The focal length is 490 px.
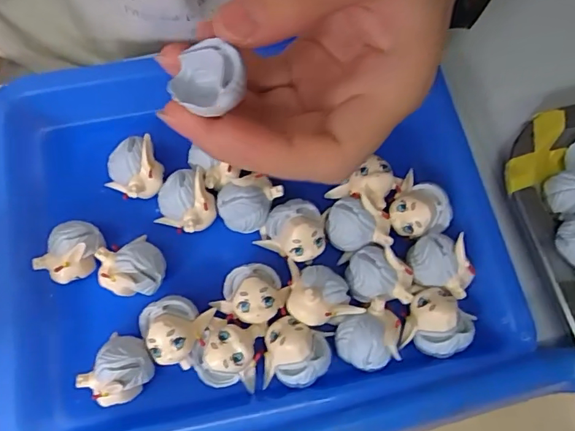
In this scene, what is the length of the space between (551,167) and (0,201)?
10.34 inches

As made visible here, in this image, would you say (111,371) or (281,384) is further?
(281,384)

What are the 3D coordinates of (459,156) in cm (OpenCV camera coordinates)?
(7.9, -2.7, 23.6)

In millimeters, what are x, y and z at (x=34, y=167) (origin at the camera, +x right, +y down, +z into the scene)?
(-124, -24, 232)

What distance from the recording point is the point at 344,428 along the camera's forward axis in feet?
0.62

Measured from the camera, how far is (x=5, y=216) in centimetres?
20.4

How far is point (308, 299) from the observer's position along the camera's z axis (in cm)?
20.0

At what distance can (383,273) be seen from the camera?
0.21 m

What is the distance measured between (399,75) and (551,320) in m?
0.14

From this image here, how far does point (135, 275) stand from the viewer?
201 millimetres

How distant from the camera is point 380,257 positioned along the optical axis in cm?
21.4

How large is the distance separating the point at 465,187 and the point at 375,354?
0.09 meters

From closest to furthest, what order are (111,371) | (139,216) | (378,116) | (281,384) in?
1. (378,116)
2. (111,371)
3. (281,384)
4. (139,216)

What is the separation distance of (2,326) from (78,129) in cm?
10.4

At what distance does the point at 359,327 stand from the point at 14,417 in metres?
0.14

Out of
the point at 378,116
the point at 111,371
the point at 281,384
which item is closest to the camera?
the point at 378,116

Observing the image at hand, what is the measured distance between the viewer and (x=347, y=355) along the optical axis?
208 millimetres

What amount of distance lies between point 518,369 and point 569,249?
2.23 inches

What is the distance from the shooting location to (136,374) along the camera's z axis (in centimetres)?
18.9

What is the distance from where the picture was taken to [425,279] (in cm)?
22.3

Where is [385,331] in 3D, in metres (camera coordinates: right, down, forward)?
(0.040, 0.048, 0.205)

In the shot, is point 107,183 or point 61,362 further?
point 107,183

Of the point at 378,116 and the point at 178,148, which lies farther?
the point at 178,148
